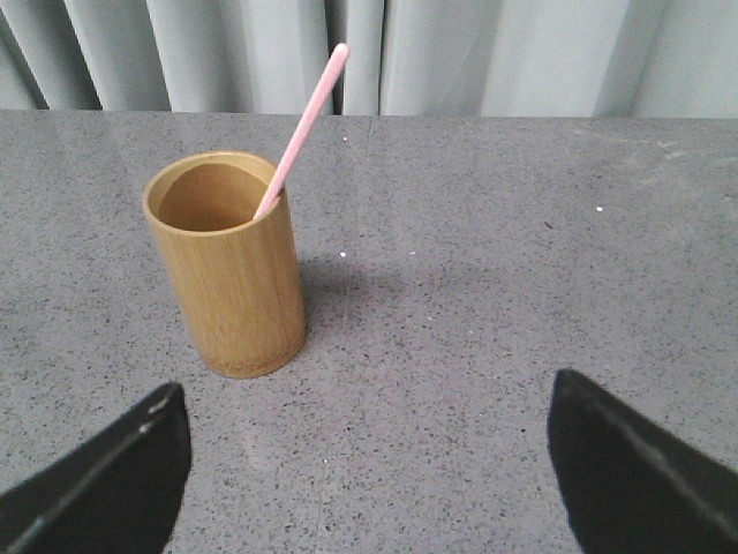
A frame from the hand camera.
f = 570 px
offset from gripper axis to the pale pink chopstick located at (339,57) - left 1.6 cm, then up 6.8 cm
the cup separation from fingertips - 20.8 cm
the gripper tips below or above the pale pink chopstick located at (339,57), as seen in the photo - below
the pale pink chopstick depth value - 25.7 cm
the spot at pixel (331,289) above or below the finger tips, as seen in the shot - above
